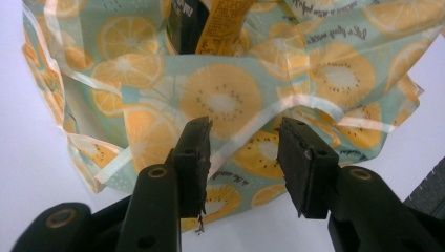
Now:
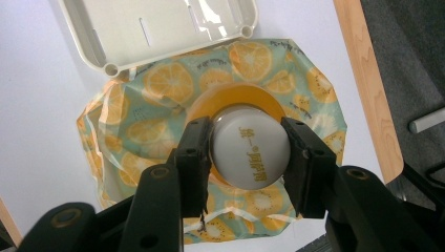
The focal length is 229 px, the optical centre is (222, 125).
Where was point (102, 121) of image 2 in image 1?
[50, 12]
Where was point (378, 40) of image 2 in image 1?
hidden
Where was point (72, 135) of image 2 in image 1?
[21, 76]
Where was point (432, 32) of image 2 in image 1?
out of view
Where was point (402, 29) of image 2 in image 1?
out of view
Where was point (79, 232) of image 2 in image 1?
on the gripper
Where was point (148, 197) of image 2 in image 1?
on the gripper
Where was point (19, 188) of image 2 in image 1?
out of view
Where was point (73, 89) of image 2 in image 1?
[15, 13]
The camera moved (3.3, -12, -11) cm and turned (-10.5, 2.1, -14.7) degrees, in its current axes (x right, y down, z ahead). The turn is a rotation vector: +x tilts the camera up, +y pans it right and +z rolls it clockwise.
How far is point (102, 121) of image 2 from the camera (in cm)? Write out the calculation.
In image 1: (50, 12)
Lens distortion: small
With the camera's turn undone = (50, 12) rotated by (10.5, -2.1, 14.7) degrees = (57, -101)
Parallax in y = -101 - 121 = -222 px
Pixels from centre = -101 - 125 = -226 px
Depth = (focal length × move down - pixels from centre × move ahead) / parallax = (229 × (-12) - (-226) × (-11)) / (-222) = (-2748 - 2486) / (-222) = -5234 / (-222) = 23.6 cm
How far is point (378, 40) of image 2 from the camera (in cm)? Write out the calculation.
In image 1: hidden, so can't triangulate
Depth ≈ 111.9 cm
